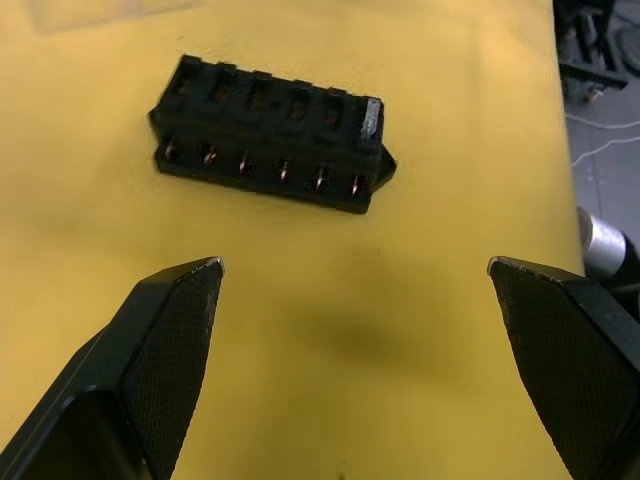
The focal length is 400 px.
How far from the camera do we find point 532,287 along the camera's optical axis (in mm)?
83

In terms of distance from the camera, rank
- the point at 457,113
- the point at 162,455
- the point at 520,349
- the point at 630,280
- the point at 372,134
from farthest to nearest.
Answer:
the point at 630,280, the point at 457,113, the point at 372,134, the point at 520,349, the point at 162,455

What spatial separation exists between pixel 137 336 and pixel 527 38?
0.312m

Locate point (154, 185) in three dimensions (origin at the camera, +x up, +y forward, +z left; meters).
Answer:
(0.020, 0.168, 0.071)

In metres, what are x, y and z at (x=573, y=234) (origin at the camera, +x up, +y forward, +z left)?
(-0.001, 0.186, -0.122)

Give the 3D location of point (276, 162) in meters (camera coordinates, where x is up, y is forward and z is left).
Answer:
(0.028, 0.156, 0.017)

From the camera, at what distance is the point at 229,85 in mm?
159

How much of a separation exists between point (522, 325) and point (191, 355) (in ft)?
0.233

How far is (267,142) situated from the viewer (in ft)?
0.493

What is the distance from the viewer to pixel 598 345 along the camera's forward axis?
0.063m

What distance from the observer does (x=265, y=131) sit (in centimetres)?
14.8

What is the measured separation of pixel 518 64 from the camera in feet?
0.830

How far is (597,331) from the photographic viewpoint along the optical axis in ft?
0.211

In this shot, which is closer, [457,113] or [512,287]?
[512,287]

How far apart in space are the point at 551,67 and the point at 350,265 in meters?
0.211

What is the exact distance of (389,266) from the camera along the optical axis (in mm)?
161

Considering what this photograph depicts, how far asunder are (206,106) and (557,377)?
136 millimetres

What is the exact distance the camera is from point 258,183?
0.159 meters

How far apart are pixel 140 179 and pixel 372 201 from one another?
0.102m

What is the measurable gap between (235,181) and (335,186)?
41 mm

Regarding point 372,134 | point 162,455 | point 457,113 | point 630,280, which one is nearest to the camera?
point 162,455

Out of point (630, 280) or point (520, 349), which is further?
point (630, 280)

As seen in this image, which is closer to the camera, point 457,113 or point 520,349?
point 520,349
